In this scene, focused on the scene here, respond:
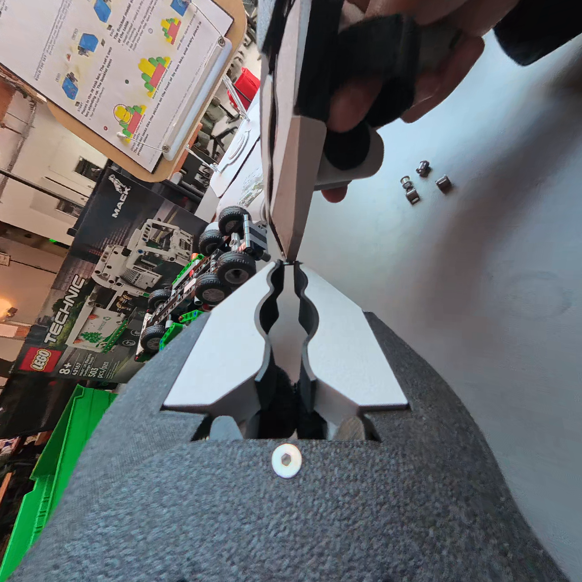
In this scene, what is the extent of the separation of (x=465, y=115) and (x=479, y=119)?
14mm

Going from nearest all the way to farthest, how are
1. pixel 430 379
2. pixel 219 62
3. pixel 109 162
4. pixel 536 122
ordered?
1. pixel 430 379
2. pixel 536 122
3. pixel 219 62
4. pixel 109 162

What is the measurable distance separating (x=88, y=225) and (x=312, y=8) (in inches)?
17.56

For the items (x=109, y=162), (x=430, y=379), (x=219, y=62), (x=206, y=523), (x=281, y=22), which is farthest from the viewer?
(x=109, y=162)

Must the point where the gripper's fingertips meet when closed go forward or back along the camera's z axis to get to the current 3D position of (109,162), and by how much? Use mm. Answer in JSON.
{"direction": "forward", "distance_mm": 910}

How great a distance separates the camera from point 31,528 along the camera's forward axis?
0.39m

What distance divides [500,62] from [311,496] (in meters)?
0.29

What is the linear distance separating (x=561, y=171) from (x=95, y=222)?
52.7 cm

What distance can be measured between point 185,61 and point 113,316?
45.3cm

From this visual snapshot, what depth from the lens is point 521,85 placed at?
0.16 metres

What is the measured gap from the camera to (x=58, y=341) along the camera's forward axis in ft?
1.31

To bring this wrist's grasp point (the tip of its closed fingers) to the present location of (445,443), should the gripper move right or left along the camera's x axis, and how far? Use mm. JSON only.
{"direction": "right", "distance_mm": 36}

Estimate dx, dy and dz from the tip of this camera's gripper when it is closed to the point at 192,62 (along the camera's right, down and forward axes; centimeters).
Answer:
(-16.6, -37.0, 25.7)

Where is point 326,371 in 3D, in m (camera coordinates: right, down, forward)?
(0.011, 0.024, 0.073)

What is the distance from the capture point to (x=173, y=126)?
42.0cm

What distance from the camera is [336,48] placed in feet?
0.33

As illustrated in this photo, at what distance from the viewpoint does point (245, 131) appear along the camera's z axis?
0.58 meters

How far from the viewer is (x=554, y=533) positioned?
0.314ft

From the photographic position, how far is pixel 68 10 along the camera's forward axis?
1.294 ft

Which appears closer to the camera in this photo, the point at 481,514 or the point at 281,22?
the point at 481,514

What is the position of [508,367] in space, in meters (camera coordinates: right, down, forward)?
(0.108, 0.038, 0.122)

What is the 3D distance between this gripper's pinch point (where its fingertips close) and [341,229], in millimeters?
111

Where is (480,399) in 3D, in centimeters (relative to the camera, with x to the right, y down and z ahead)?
(9.7, 5.5, 12.5)

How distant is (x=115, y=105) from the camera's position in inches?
16.86

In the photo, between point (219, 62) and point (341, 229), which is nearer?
point (341, 229)

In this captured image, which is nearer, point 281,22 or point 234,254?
point 281,22

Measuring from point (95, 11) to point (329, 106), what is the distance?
0.58 metres
